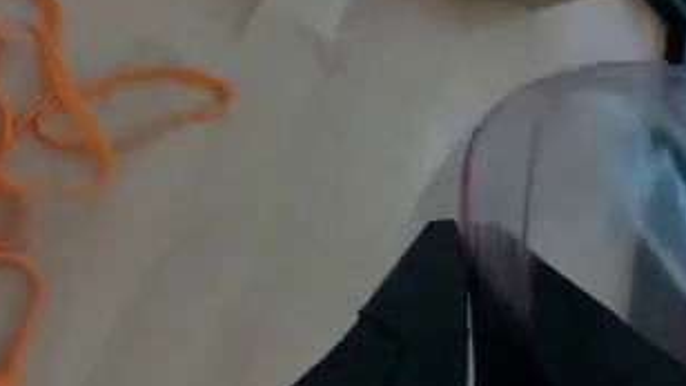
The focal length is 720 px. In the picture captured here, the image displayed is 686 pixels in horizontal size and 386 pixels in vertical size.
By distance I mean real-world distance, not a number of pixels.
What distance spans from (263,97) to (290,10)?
4.7 cm

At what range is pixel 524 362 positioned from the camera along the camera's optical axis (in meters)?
0.071

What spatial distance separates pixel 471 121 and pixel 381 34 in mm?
80

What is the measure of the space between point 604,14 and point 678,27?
102mm

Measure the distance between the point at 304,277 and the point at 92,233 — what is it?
0.326 ft

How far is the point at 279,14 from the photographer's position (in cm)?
34.4

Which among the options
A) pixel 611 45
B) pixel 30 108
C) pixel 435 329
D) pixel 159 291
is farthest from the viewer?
pixel 611 45

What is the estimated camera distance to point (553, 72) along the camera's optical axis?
48.1 cm

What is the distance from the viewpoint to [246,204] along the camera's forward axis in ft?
1.064

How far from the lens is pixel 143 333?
0.291 meters

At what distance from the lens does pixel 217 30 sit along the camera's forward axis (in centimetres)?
32.1

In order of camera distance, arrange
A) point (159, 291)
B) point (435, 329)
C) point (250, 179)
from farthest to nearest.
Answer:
point (250, 179) → point (159, 291) → point (435, 329)

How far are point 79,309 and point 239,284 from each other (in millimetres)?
68

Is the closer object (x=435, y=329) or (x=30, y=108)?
(x=435, y=329)

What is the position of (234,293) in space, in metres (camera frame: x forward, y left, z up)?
(0.317, 0.045, -0.042)

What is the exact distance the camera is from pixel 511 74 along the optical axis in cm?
45.1

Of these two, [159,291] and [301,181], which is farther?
[301,181]

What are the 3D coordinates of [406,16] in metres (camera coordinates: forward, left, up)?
(0.398, -0.036, 0.099)

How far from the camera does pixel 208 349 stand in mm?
308

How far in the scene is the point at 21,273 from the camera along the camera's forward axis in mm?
264

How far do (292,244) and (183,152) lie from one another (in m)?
0.067

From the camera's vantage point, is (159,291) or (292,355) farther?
(292,355)

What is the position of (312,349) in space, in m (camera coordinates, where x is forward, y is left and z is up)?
(0.340, 0.013, -0.070)
